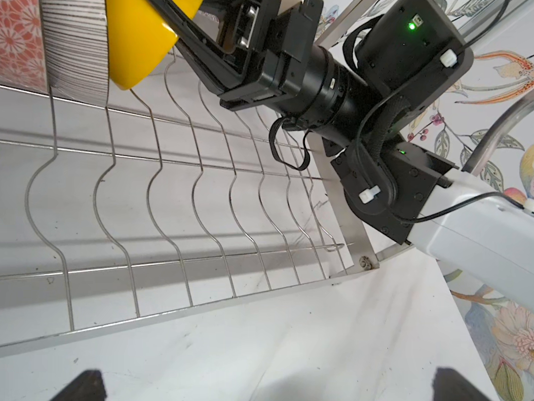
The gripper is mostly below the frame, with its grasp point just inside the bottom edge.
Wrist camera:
Operator: need to line the fingers up with the yellow bowl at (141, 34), which way, left or right?
Robot: Left
Operator: Teleop check — nudging the hand 10 cm forward, would it still be short of the yellow bowl?
Robot: Yes
